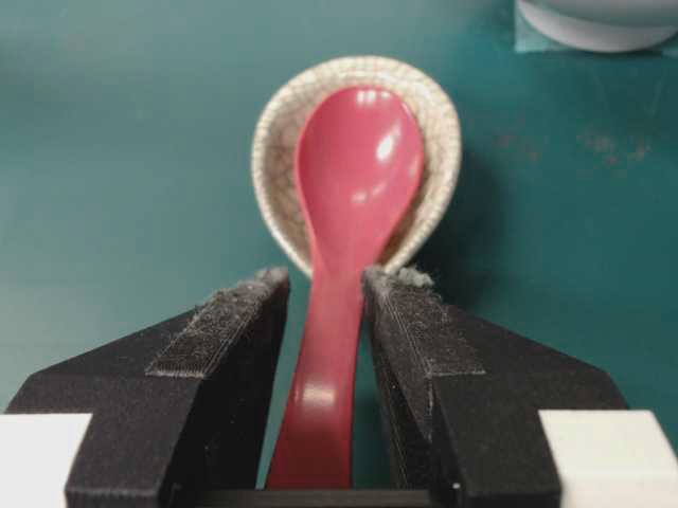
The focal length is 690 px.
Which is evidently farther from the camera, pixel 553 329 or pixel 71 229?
pixel 71 229

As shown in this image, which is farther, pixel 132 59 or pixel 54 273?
pixel 132 59

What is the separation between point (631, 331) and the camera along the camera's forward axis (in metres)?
0.196

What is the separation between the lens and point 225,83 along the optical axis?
27.1 cm

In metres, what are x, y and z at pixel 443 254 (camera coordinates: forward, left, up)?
(0.216, -0.034, 0.003)

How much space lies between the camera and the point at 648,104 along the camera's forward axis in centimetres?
24.6

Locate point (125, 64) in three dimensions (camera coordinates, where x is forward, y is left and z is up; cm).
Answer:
(28.3, 8.6, 8.3)

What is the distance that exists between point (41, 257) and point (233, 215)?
0.065 meters

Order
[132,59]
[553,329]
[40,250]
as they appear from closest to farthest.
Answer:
[553,329] < [40,250] < [132,59]

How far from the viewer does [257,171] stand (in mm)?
211

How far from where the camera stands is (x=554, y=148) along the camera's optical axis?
23.7 centimetres

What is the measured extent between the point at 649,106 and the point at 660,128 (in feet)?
0.036

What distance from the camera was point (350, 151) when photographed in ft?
0.703

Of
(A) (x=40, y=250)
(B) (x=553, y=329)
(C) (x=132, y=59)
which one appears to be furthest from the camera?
(C) (x=132, y=59)

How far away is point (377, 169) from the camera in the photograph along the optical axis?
21.1 centimetres

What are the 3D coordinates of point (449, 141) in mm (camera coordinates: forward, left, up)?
(206, -34, 37)

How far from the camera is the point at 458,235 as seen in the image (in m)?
0.220

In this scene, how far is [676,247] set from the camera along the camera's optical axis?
0.692ft

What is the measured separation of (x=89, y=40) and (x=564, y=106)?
0.197 meters

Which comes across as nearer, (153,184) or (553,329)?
(553,329)

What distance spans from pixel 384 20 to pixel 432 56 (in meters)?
0.030

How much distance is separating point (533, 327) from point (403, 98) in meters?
0.084

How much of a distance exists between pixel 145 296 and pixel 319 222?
6.2cm
